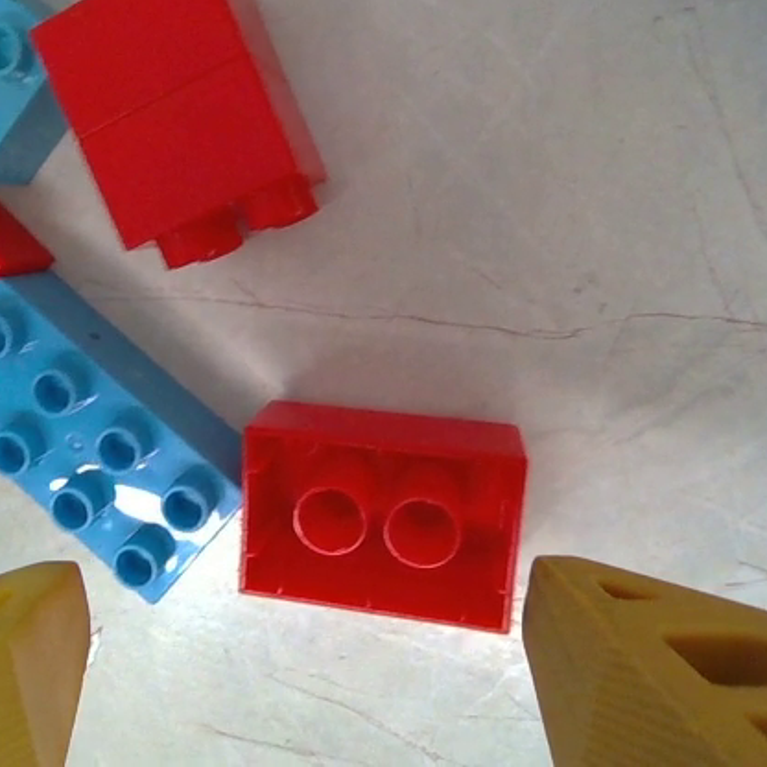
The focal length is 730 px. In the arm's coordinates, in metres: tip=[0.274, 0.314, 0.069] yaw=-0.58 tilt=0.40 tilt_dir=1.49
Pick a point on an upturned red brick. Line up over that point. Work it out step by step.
Upturned red brick: at (384, 515)
Spot straight below the gripper: (340, 507)
Gap right in the picture ~ 0.007 m
Gap up in the picture ~ -0.001 m
Picture right, in the arm's axes = (cos(yaw), sin(yaw)) = (cos(-0.58), sin(-0.58)) = (0.836, -0.548)
Picture up, in the arm's axes = (-sin(yaw), cos(yaw)) = (0.548, 0.836)
Move = gap right * picture right + gap up * picture up = 0.007 * (0.836, -0.548) + (-0.001) * (0.548, 0.836) = (0.005, -0.005) m
New position = tip + move = (0.274, 0.314) + (0.005, -0.005) = (0.279, 0.309) m
Distance to move = sqrt(0.005**2 + (-0.005)**2) = 0.007 m
Lined up before moving (within 0.02 m)? 0.007 < 0.02, so yes
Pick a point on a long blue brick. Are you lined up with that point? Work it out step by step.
Long blue brick: at (82, 424)
Spot straight below the gripper: (340, 507)
Gap right in the picture ~ -0.050 m
Gap up in the picture ~ 0.012 m
Picture right, in the arm's axes = (cos(yaw), sin(yaw)) = (cos(-0.58), sin(-0.58)) = (0.836, -0.548)
Picture up, in the arm's axes = (-sin(yaw), cos(yaw)) = (0.548, 0.836)
Move = gap right * picture right + gap up * picture up = -0.050 * (0.836, -0.548) + 0.012 * (0.548, 0.836) = (-0.035, 0.037) m
New position = tip + move = (0.274, 0.314) + (-0.035, 0.037) = (0.239, 0.351) m
Distance to move = sqrt((-0.035)**2 + 0.037**2) = 0.051 m
Lined up (within 0.02 m)? 0.051 >= 0.02, so no
